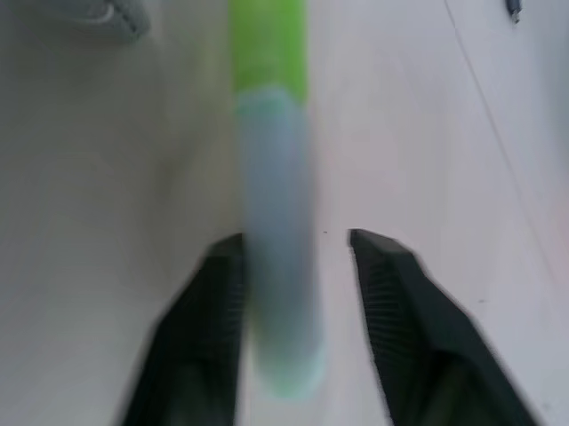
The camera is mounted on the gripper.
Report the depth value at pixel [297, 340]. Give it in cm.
That's 9.0cm.

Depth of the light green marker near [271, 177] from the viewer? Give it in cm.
9.2cm from the camera.

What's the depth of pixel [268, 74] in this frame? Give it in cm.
About 8.9cm.

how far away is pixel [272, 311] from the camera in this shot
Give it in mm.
87mm, roughly.

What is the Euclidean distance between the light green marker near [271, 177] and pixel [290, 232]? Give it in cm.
That's roughly 1.5cm.

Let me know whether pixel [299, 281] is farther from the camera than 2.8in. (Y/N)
Y

